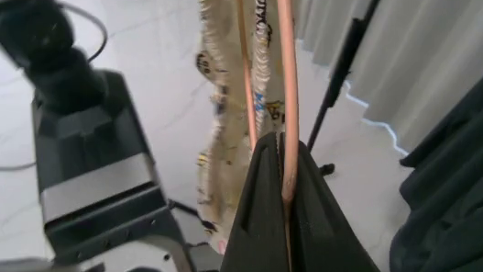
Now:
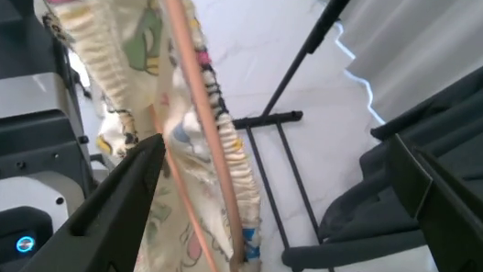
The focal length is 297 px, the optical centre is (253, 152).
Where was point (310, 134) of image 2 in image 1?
[346, 184]
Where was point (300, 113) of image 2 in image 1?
[331, 166]
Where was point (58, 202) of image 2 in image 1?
[165, 259]
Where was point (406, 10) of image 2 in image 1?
[402, 54]
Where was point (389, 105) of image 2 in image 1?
[414, 138]
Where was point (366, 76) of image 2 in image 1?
[384, 120]
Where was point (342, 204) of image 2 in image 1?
[403, 240]
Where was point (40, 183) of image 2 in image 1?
[147, 244]
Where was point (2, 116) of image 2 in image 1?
[110, 195]
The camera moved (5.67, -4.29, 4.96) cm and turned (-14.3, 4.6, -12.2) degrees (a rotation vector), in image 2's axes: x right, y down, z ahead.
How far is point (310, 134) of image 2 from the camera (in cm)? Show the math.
Same point in image 1: (346, 184)
Lens distortion: small
Corrected for the turn = (346, 184) rotated by (14.3, -4.6, 12.2) degrees = (319, 126)
Shift in x = 319 - 310 = 9 px, too small to triangulate
Estimated depth ≈ 133.3 cm
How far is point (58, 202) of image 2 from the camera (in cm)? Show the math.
Same point in image 1: (165, 259)
Lens distortion: small
Corrected for the turn = (165, 259) rotated by (14.3, -4.6, 12.2) degrees = (131, 160)
Shift in x = 131 - 58 = 73 px
Pixels from centre = 131 - 253 = -122 px
Depth = (focal length · move right - pixels from centre · move ahead) / shift = (297 · 5.67 - (-122) · 4.96) / 73 = (1683.99 - (-605.12)) / 73 = 2289.11 / 73 = 31.4 cm
